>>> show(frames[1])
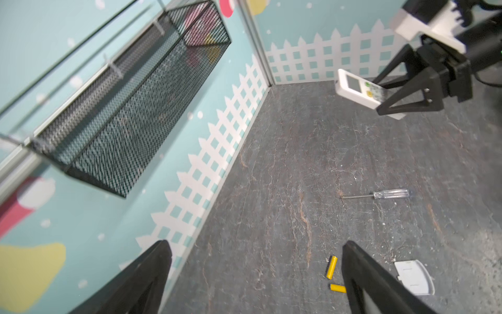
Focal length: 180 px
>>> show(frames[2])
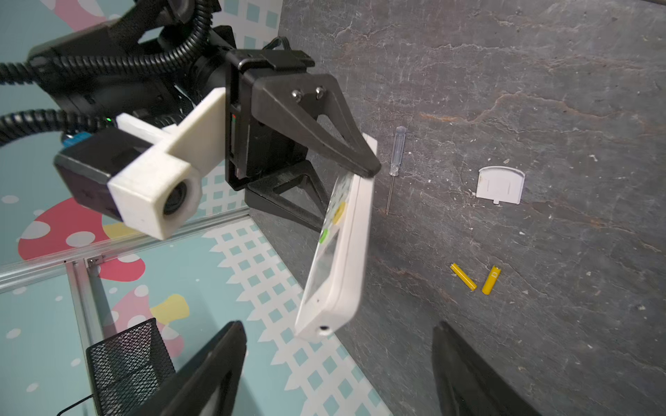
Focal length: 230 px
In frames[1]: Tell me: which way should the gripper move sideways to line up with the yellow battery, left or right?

Right.

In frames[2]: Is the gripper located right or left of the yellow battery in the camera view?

Left.

